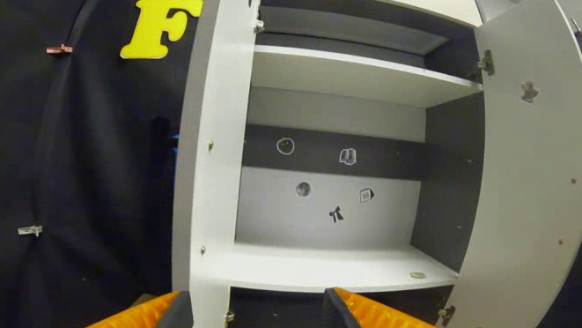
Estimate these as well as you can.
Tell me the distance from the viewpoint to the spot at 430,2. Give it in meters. 0.451 m
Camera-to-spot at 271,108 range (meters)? 0.721 m
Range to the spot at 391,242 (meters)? 0.758 m
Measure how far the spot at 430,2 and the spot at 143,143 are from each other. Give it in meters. 0.944 m
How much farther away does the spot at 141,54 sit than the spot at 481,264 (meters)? 0.417 m
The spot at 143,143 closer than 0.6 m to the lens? No
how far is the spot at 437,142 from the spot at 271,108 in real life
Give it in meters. 0.457 m
